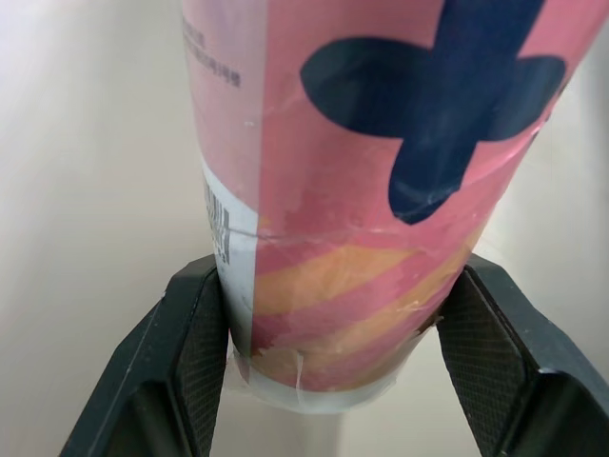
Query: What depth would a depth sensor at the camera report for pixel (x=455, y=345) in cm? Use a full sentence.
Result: From where the picture was taken, pixel (x=455, y=345) is about 7.7 cm away.
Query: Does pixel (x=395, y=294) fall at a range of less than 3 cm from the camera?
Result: No.
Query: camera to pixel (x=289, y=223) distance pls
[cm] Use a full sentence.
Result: Pixel (x=289, y=223) appears at a camera distance of 5.4 cm.
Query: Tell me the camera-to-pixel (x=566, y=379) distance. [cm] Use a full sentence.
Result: The camera sees pixel (x=566, y=379) at a depth of 5.5 cm.
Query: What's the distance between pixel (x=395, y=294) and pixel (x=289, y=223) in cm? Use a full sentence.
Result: Between pixel (x=395, y=294) and pixel (x=289, y=223), the distance is 2.1 cm.
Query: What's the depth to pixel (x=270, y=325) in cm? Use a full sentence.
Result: From the viewpoint of this photo, pixel (x=270, y=325) is 6.7 cm away.
